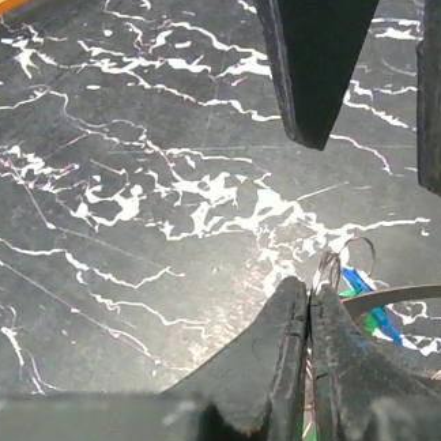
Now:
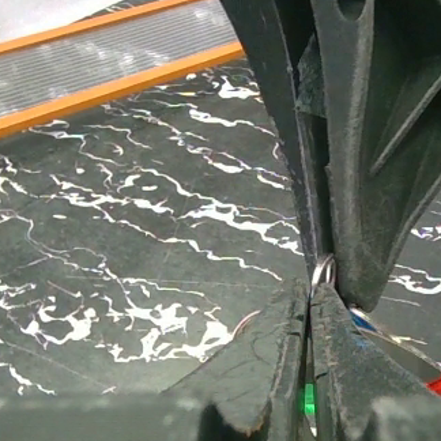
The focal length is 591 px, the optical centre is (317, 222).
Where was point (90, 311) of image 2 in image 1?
[136, 188]
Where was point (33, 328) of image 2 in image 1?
[82, 211]
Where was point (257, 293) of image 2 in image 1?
[309, 157]
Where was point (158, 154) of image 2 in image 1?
[189, 4]
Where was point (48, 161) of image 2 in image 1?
[73, 25]
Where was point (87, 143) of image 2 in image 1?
[112, 0]
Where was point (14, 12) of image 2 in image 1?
out of view
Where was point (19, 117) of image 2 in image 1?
out of view
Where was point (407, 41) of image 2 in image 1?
out of view
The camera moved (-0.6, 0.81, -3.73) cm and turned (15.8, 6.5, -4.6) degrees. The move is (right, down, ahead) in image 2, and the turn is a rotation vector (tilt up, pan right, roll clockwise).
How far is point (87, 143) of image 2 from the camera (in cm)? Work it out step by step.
In image 1: (112, 0)
Lens distortion: small
With the camera's turn undone = (112, 0) rotated by (-15.8, -6.5, 4.6) degrees = (62, 149)
Parallax in x = 62 - 87 = -25 px
Pixels from centre = 62 - 317 = -255 px
Depth = (focal length × move right - pixels from centre × move ahead) / parallax = (591 × (-0.6) - (-255) × (-3.73)) / (-25) = (-354.6 - 951.15) / (-25) = -1305.75 / (-25) = 52.2 cm
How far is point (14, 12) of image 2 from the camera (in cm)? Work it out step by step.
In image 1: out of view, so can't triangulate
Estimated depth ≈ 68.6 cm
